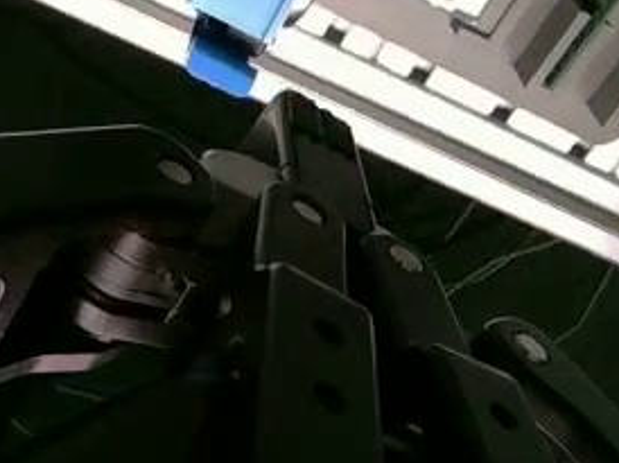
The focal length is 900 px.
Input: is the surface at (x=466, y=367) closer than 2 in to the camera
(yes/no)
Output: no
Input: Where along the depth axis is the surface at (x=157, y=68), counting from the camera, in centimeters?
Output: 125.2 cm
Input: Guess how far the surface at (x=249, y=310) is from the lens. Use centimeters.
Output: 9.7 cm
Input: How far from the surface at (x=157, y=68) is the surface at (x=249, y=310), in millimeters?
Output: 1198 mm
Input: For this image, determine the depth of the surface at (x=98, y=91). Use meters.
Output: 1.267 m
